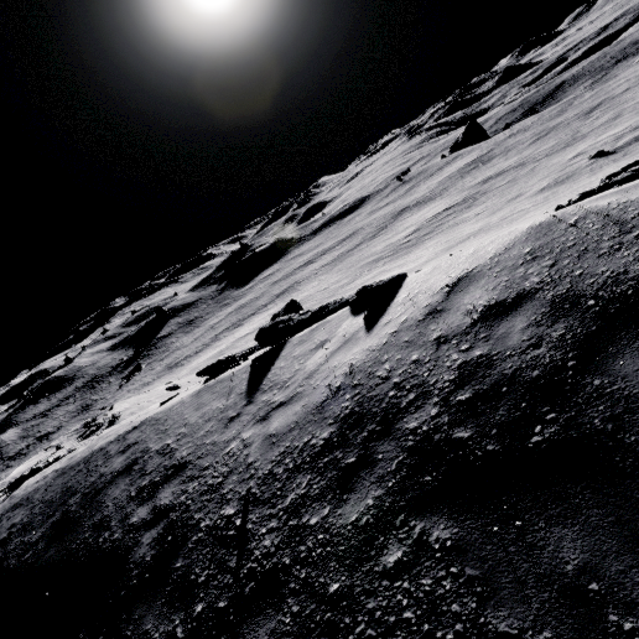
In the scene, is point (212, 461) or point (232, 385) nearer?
point (212, 461)

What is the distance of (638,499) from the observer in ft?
7.96

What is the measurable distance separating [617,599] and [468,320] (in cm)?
286

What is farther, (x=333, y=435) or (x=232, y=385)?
(x=232, y=385)

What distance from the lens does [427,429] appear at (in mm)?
3839

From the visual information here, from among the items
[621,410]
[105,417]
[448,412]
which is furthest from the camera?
[105,417]

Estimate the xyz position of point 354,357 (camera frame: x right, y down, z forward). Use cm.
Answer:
(52, 55, 592)

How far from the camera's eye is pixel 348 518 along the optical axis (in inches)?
145

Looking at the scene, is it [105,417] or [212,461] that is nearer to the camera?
[212,461]

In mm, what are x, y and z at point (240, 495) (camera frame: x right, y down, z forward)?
(-1014, 2254, 5144)

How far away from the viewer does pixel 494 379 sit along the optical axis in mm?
3758

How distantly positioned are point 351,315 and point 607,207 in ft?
15.8

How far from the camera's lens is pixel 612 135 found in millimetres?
41527

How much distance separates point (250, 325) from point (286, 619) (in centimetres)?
5928

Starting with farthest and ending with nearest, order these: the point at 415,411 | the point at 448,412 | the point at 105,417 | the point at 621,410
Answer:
the point at 105,417, the point at 415,411, the point at 448,412, the point at 621,410

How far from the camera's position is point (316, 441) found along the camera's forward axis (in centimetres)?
490

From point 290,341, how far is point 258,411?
2327 millimetres

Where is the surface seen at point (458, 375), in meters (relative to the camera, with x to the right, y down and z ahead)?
(1.40, 0.56, 4.09)

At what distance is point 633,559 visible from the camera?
7.39ft

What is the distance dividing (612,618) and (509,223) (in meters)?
31.5

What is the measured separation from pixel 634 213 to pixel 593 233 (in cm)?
38

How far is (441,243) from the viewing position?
3879 centimetres

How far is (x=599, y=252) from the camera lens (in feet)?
13.4
